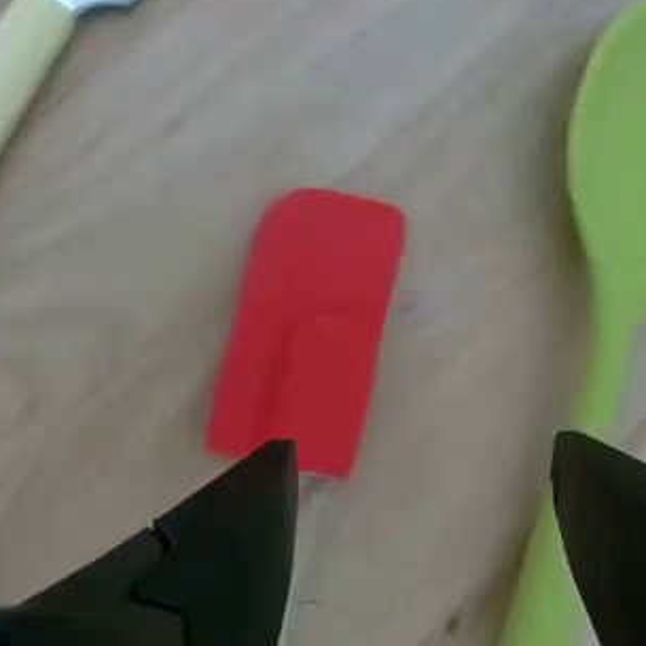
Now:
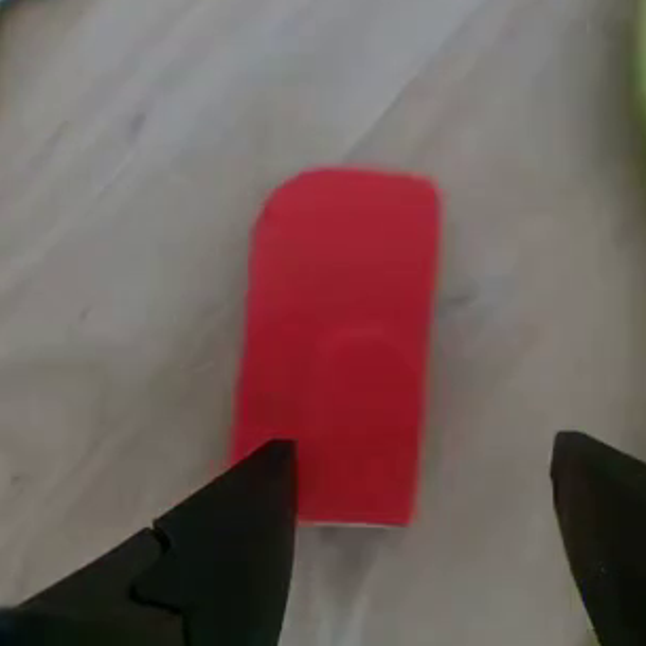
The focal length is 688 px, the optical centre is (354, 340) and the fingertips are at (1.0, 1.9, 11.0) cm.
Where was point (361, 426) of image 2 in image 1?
[323, 391]
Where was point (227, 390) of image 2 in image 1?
[214, 354]
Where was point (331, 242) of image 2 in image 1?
[316, 246]
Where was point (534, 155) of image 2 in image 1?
[479, 203]
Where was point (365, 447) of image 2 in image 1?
[325, 407]
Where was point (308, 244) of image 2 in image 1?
[297, 245]
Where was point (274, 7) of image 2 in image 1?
[295, 56]
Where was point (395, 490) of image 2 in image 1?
[343, 449]
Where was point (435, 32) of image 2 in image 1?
[415, 98]
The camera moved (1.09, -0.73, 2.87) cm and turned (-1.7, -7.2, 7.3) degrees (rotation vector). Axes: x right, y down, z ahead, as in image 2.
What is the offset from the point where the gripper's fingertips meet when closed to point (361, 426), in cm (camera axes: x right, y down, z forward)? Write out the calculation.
Match in image 1: (323, 391)
Lens distortion: small
Corrected for the turn = (323, 391) rotated by (1.7, 7.2, -7.3) degrees = (415, 369)
Disparity in y = 369 - 426 = -57 px
Pixels from centre = 369 - 340 = 29 px
Depth = (focal length * move down - pixels from centre * move ahead) / disparity = (688 * (-0.73) - 29 * 2.87) / (-57) = (-502.24 - 83.23) / (-57) = -585.47 / (-57) = 10.3 cm
Right of the camera = (x - centre x) * depth / focal length = (361 - 354) * 10.3 / 688 = 0.1 cm
Down from the camera = (y - centre y) * depth / focal length = (426 - 340) * 10.3 / 688 = 1.3 cm
From the fingertips = (right, down, depth) - fingertips = (0.1, 1.3, 10.3) - (1.0, 1.9, 11.0) = (-0.9, -0.6, -0.7) cm
Between the fingers? yes
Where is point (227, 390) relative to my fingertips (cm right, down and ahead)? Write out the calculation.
Match in image 1: (214, 354)
Lens distortion: small
Corrected for the turn = (214, 354) rotated by (1.7, 7.2, -7.3) degrees = (304, 345)
Disparity in x = 304 - 227 = 77 px
Pixels from centre = 304 - 354 = -50 px
Depth = (focal length * move right - pixels from centre * move ahead) / disparity = (688 * 1.09 - (-50) * 2.87) / 77 = (749.92 - (-143.5)) / 77 = 893.42 / 77 = 11.6 cm
Right of the camera = (x - centre x) * depth / focal length = (227 - 354) * 11.6 / 688 = -2.1 cm
Down from the camera = (y - centre y) * depth / focal length = (390 - 340) * 11.6 / 688 = 0.8 cm
From the fingertips = (right, down, depth) - fingertips = (-2.1, 0.8, 11.6) - (1.0, 1.9, 11.0) = (-3.1, -1.1, 0.6) cm
Between the fingers? maybe
